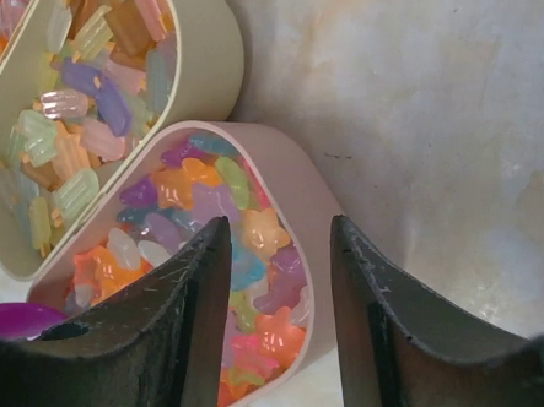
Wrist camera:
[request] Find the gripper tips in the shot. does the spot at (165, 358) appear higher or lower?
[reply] lower
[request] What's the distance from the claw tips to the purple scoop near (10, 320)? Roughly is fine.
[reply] roughly 16 centimeters
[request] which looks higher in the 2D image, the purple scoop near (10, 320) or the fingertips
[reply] the fingertips
